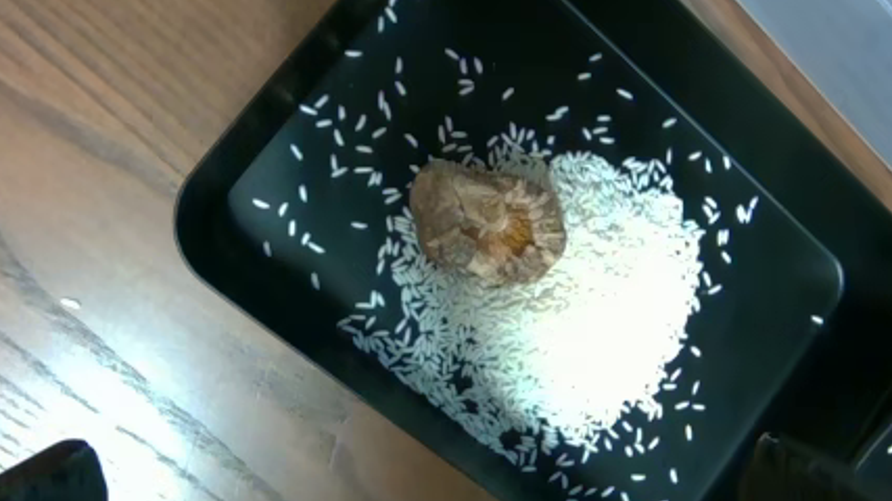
Question: Give the along-axis distance from the fingertip plane to the black tray at <529, 11>.
Answer: 22 centimeters in the pointing direction.

Question: Horizontal alignment with the black tray at <529, 11> requires moving which way, left or right?
Answer: From what I can see, right.

Question: Is the black tray at <529, 11> higher or lower than the gripper's aim point in the wrist camera, and by what distance?
Answer: You need 3 centimeters up.

